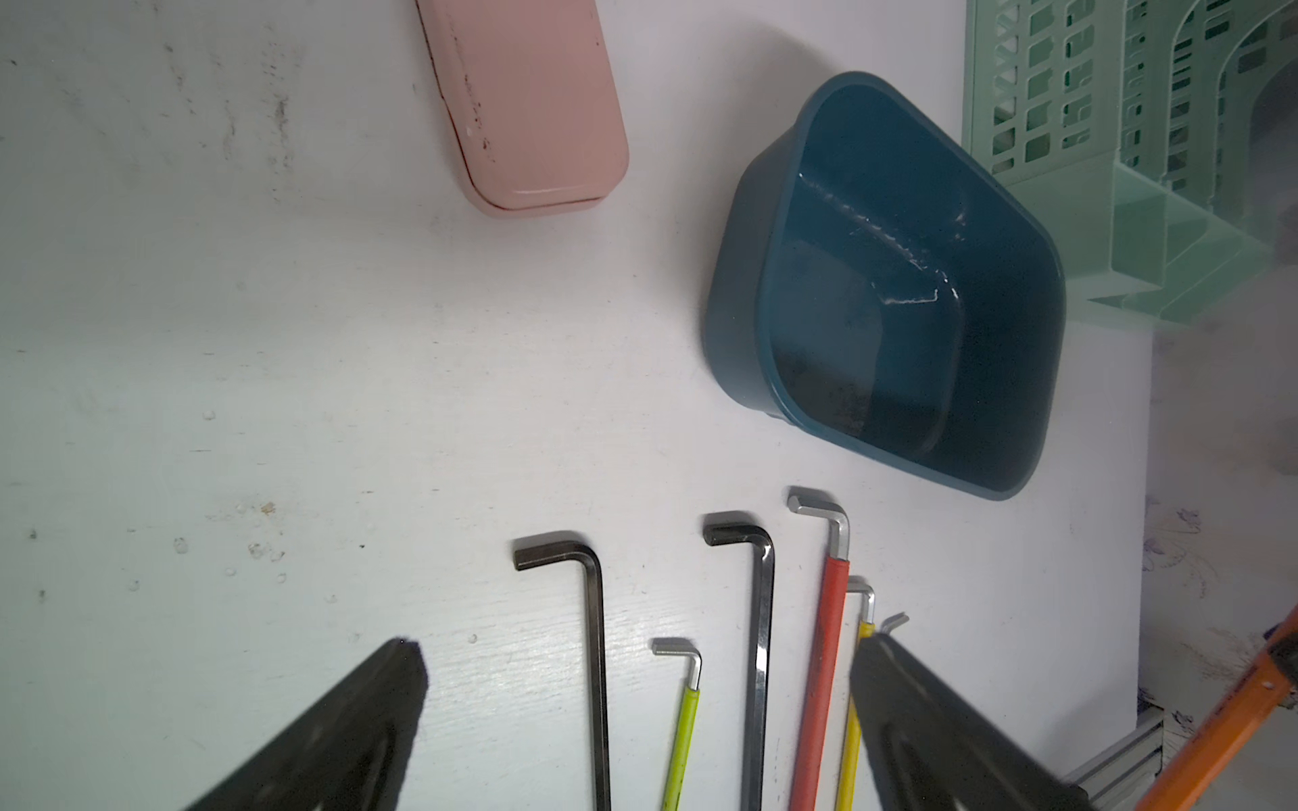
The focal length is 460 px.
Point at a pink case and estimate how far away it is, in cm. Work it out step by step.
Pixel: (520, 57)
Opposite edges: (449, 116), (612, 77)
Size in the image = sqrt((612 - 449)^2 + (116 - 77)^2) = 168 px
Real size: about 7.1 cm
Depth = focal length * real size / size in the image = 460 * 7.1 / 168 = 19.4 cm
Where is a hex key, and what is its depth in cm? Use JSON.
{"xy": [565, 550], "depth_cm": 21.8}
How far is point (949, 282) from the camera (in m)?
0.334
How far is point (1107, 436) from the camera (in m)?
0.478
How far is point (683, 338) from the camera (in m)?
0.251
